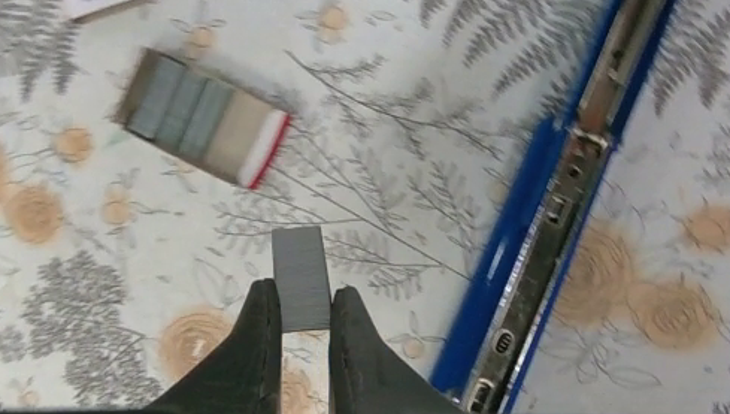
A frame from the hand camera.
What distance is pixel x=423, y=38 from the camera at in mm? Return JSON.
Answer: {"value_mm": 285}
Find the depth of pixel x=272, y=156. Give it in mm. Return JSON.
Answer: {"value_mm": 285}
How far do you reckon pixel x=136, y=66 is from pixel x=63, y=266 in mm? Return JSON.
Answer: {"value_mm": 102}
